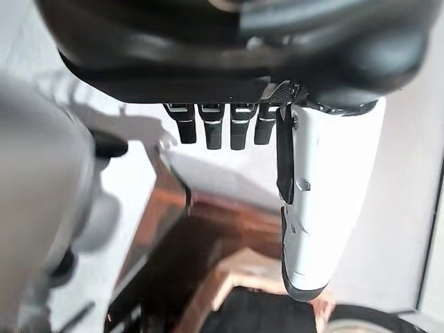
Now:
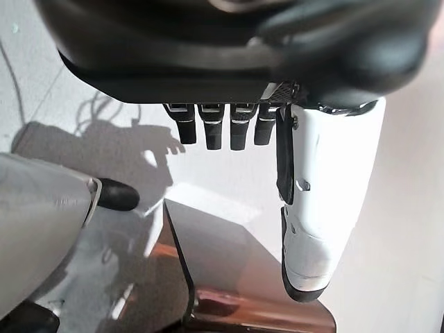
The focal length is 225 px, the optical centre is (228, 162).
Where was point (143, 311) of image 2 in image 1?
[150, 251]
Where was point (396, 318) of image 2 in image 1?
[381, 246]
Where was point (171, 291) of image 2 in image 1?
[173, 232]
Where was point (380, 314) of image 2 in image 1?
[366, 244]
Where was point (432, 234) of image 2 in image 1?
[414, 169]
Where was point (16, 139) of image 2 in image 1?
out of view
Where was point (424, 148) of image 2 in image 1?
[407, 86]
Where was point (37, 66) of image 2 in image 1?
out of view
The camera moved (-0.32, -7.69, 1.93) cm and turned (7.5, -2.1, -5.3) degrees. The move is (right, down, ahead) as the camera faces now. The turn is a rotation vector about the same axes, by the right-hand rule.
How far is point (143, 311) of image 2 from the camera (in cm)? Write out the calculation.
Match in image 1: (150, 251)
Lens distortion: small
With the camera's turn undone = (150, 251) rotated by (-7.5, 2.1, 5.3) degrees = (145, 278)
Parallax in y = 278 - 311 = -33 px
Pixels from centre = 278 - 162 = 116 px
Depth = (focal length · move down - pixels from centre · move ahead) / parallax = (225 · (-7.69) - 116 · 1.93) / (-33) = (-1730.25 - 223.88) / (-33) = -1954.13 / (-33) = 59.2 cm
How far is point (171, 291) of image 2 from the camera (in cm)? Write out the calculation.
Match in image 1: (173, 232)
Lens distortion: small
With the camera's turn undone = (173, 232) rotated by (-7.5, 2.1, 5.3) degrees = (171, 260)
Parallax in y = 260 - 291 = -31 px
Pixels from centre = 260 - 162 = 98 px
Depth = (focal length · move down - pixels from centre · move ahead) / parallax = (225 · (-7.69) - 98 · 1.93) / (-31) = (-1730.25 - 189.14) / (-31) = -1919.39 / (-31) = 61.9 cm
